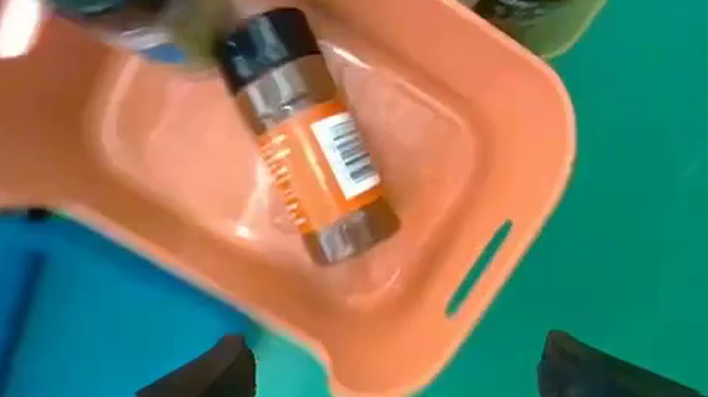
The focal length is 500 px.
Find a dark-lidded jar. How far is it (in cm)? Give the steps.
Pixel: (317, 156)
Endpoints: (262, 155), (349, 114)
Size in pixels = √((349 - 262)² + (155 - 114)²) = 96 px
True size ≈ 4.1 cm
Depth = focal length · true size / size in pixels = 500 · 4.1 / 96 = 21.4 cm
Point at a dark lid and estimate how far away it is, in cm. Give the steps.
Pixel: (272, 38)
Endpoints: (221, 64), (308, 25)
Size in pixels = √((308 - 221)² + (64 - 25)²) = 95 px
True size ≈ 3.9 cm
Depth = focal length · true size / size in pixels = 500 · 3.9 / 95 = 20.5 cm
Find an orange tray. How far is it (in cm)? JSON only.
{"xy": [89, 133], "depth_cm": 23.0}
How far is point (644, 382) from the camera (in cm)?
7.9
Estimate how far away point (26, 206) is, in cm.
19.2
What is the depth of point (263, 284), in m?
0.23
